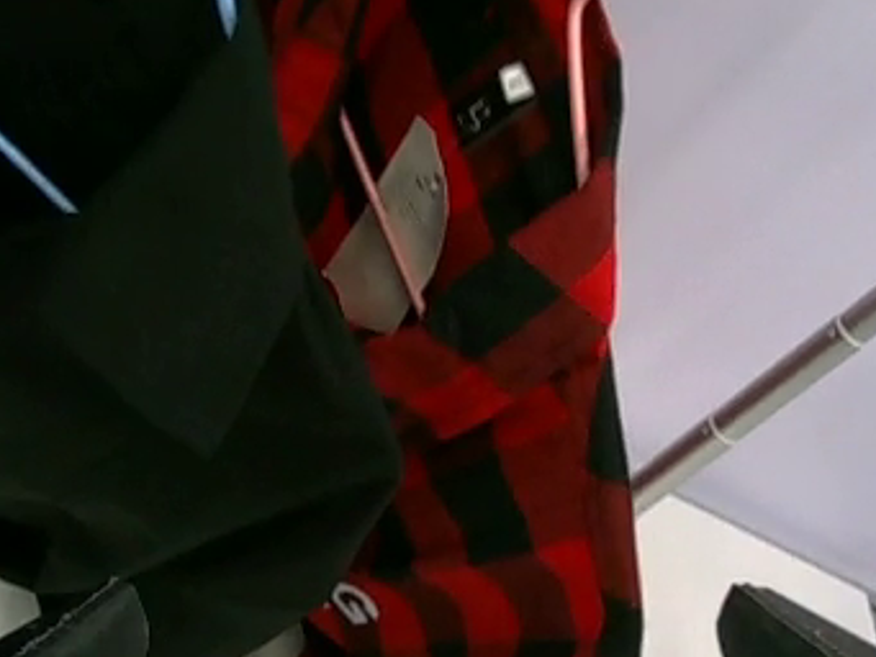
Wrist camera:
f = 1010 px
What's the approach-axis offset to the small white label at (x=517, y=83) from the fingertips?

238mm.

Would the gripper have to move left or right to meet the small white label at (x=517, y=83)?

Right.

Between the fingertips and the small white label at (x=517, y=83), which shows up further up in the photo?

The small white label at (x=517, y=83).

